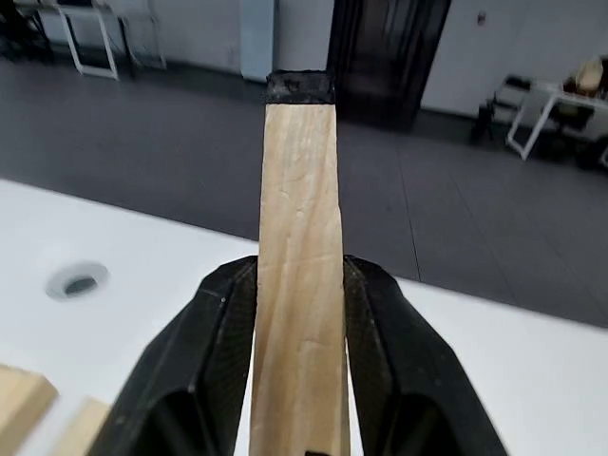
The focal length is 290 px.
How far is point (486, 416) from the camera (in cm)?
4.9
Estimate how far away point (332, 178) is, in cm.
10.1
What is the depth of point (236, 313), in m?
0.072
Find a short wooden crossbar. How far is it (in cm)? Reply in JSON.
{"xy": [296, 285], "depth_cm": 8.9}
